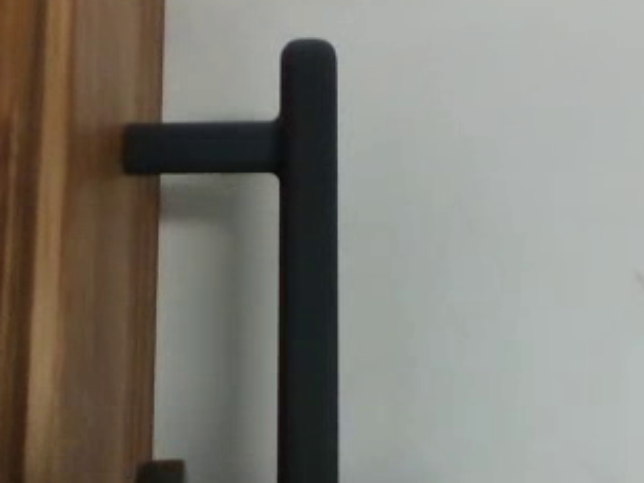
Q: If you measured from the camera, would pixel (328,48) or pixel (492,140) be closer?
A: pixel (328,48)
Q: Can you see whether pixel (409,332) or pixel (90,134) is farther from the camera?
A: pixel (409,332)
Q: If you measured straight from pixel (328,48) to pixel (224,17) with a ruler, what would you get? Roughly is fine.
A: about 8 cm
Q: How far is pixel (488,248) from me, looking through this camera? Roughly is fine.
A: about 37 cm
